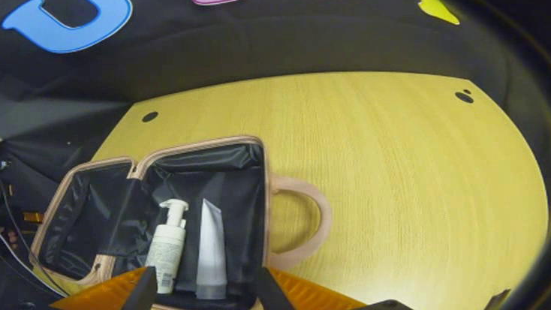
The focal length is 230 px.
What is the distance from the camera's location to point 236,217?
0.31 metres

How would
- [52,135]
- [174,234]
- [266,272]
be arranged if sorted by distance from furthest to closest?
[52,135] > [174,234] > [266,272]

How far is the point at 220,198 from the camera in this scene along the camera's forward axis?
1.100ft

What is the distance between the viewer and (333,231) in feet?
0.93

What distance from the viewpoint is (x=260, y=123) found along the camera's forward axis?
46.2cm

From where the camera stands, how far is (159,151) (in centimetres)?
34.5

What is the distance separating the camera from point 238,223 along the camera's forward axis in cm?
30.7

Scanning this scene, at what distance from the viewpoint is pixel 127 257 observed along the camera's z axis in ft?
0.78

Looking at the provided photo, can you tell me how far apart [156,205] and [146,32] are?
17.99 inches

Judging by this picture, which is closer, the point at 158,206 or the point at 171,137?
the point at 158,206

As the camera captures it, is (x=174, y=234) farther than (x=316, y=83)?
No

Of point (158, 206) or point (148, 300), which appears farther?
point (158, 206)

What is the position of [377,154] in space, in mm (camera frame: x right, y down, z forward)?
(190, -12, 372)

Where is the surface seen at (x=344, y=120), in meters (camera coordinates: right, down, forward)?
(0.148, -0.084, 0.440)

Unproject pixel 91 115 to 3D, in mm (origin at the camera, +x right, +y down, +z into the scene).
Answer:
(-522, -170, 507)

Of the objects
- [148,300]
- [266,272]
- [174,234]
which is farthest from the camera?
[174,234]

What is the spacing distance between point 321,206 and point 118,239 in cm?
27.6

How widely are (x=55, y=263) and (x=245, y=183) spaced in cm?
37.4

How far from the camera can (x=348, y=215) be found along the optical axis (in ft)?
0.97

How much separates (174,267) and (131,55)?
0.56 meters

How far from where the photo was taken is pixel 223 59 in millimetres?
540

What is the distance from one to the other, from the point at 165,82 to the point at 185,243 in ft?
1.67

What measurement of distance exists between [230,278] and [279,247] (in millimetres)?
80
